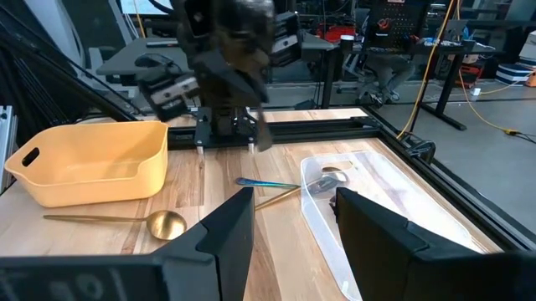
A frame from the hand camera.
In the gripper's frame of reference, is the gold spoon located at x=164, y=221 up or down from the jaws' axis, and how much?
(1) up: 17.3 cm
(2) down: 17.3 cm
(2)
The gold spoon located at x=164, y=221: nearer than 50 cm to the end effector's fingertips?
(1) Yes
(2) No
(1)
